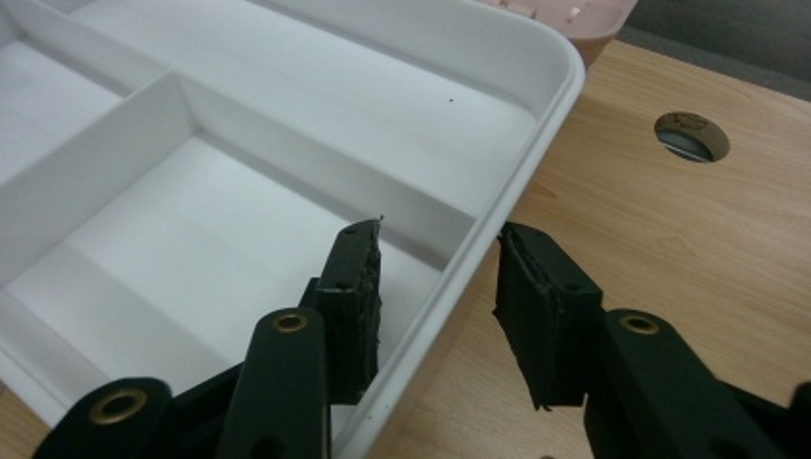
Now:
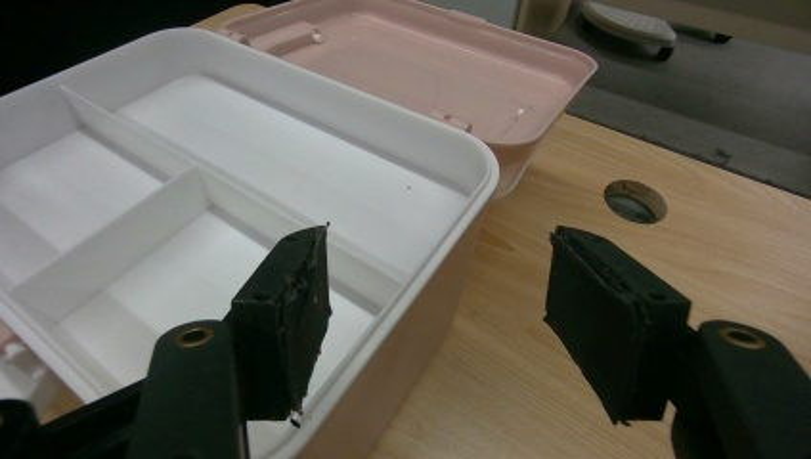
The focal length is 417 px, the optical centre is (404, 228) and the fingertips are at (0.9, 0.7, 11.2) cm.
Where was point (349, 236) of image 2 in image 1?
[386, 166]
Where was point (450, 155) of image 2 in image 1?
[512, 56]
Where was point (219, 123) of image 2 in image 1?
[198, 28]
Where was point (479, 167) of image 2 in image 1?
[555, 68]
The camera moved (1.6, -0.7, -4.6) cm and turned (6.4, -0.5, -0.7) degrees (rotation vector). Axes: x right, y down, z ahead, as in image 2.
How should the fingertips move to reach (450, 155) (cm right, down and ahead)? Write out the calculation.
In image 1: (512, 56)
Lens distortion: small
Corrected for the turn = (512, 56) rotated by (-6.4, 0.5, 0.7) degrees = (513, 109)
Disparity in x = 513 - 450 = 63 px
Pixels from centre = 513 - 404 = 109 px
Depth = (focal length × move right - pixels from centre × move ahead) / disparity = (417 × 1.6 - 109 × (-4.6)) / 63 = (667.2 - (-501.4)) / 63 = 1168.6 / 63 = 18.5 cm
Right of the camera = (x - centre x) × depth / focal length = (450 - 404) × 18.5 / 417 = 2.0 cm
Down from the camera = (y - centre y) × depth / focal length = (155 - 228) × 18.5 / 417 = -3.2 cm
From the fingertips = (right, down, depth) - fingertips = (2.0, -3.2, 18.5) - (0.9, 0.7, 11.2) = (1.1, -3.9, 7.3) cm
If I closed now, would that point be between the fingertips? no
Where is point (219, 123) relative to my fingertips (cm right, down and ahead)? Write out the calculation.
In image 1: (198, 28)
Lens distortion: small
Corrected for the turn = (198, 28) rotated by (-6.4, 0.5, 0.7) degrees = (214, 81)
Disparity in y = 81 - 123 = -42 px
Pixels from centre = 81 - 228 = -147 px
Depth = (focal length × move down - pixels from centre × move ahead) / disparity = (417 × (-0.7) - (-147) × (-4.6)) / (-42) = (-291.9 - 676.2) / (-42) = -968.1 / (-42) = 23.1 cm
Right of the camera = (x - centre x) × depth / focal length = (219 - 404) × 23.1 / 417 = -10.2 cm
Down from the camera = (y - centre y) × depth / focal length = (123 - 228) × 23.1 / 417 = -5.8 cm
From the fingertips = (right, down, depth) - fingertips = (-10.2, -5.8, 23.1) - (0.9, 0.7, 11.2) = (-11.1, -6.5, 11.9) cm
If I closed now, would that point be between the fingertips? no
